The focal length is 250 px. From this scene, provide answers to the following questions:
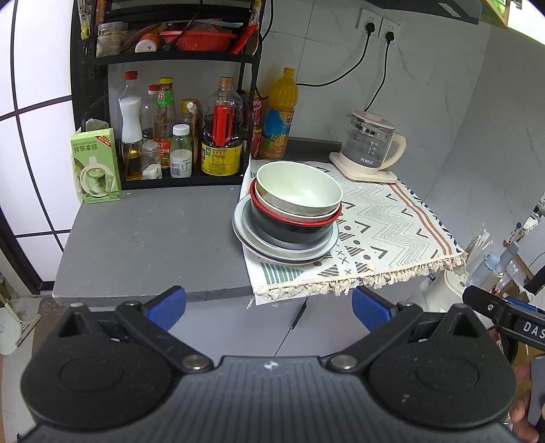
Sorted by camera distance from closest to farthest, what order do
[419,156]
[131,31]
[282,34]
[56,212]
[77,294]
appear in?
[77,294], [131,31], [282,34], [56,212], [419,156]

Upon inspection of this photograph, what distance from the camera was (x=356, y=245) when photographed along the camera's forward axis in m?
0.517

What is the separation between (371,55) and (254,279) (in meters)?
0.779

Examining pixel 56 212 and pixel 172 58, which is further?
pixel 56 212

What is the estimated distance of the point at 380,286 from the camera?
489mm

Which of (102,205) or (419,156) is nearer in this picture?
(102,205)

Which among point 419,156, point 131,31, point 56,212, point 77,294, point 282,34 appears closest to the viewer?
point 77,294

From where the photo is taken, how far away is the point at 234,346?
600 mm

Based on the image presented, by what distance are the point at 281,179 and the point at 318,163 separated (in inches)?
13.21

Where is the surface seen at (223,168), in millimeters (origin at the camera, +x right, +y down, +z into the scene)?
(-107, -134, 577)

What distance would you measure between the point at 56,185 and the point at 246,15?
80.7cm

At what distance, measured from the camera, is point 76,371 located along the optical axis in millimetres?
43

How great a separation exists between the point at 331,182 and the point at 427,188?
1071 mm

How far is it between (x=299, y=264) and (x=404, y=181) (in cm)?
96.4

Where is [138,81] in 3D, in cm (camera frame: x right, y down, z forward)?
(-34.1, -37.6, 51.7)

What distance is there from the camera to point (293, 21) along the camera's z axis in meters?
0.530

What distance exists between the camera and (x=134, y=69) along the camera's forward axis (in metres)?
0.491

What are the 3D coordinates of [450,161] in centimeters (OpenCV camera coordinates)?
(96.3, -34.4, 106.5)

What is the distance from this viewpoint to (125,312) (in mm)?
81

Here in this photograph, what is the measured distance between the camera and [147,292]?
358 mm

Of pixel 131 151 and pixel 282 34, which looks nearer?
pixel 131 151

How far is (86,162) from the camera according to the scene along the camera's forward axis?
16.18 inches

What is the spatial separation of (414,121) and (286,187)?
0.781 metres
